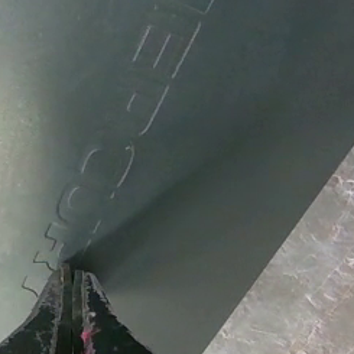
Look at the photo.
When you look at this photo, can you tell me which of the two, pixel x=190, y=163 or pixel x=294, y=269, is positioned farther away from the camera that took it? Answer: pixel x=294, y=269
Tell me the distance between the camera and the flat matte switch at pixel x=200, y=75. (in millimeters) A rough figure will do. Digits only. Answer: 126
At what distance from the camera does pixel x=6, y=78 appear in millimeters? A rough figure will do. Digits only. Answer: 123
